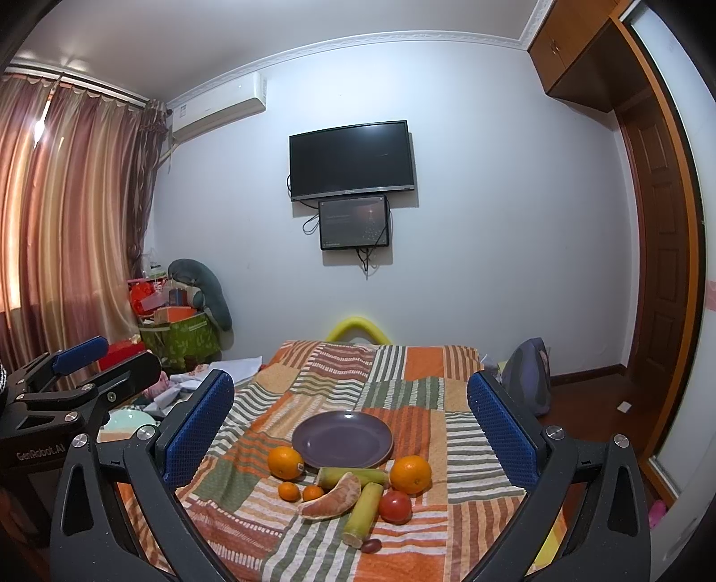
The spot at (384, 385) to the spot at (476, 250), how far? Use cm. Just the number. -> 109.1
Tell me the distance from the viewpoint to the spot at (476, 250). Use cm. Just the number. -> 145.5
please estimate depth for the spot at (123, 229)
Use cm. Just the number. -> 152.4
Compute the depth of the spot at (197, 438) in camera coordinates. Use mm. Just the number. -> 75
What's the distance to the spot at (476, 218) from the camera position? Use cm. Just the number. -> 142.5
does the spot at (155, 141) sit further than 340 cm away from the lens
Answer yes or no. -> no
